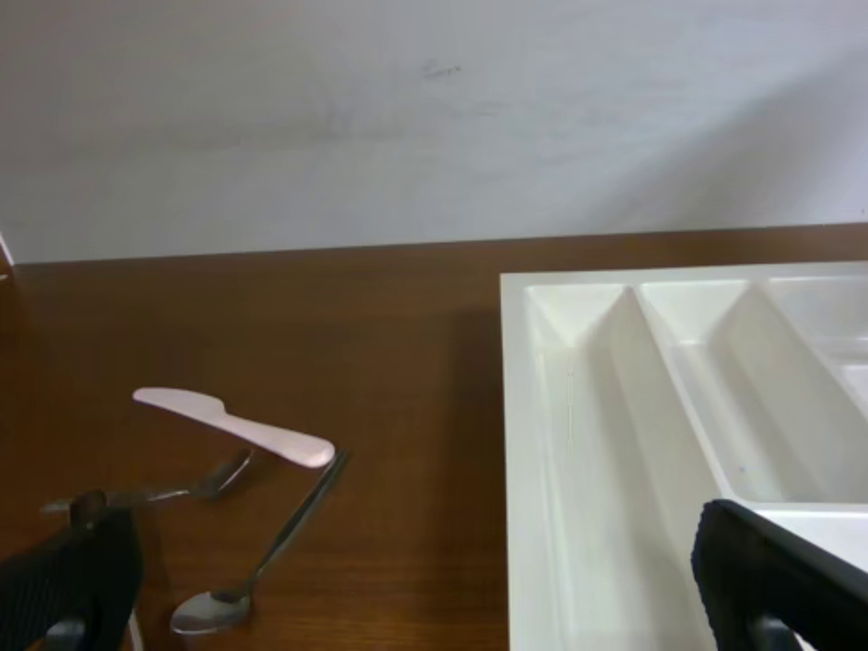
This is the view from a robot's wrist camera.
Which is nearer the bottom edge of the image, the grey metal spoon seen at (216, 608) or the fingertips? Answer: the grey metal spoon seen at (216, 608)
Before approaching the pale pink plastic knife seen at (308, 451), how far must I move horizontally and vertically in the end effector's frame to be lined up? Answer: 6.9 cm to the left, 15.3 cm down
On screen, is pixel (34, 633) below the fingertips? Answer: yes
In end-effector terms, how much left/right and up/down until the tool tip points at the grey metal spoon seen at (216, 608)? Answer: 9.4 cm to the left, 16.3 cm down
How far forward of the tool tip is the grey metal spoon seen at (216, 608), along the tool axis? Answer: 11.3 cm
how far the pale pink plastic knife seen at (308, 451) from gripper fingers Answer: 27.4 cm
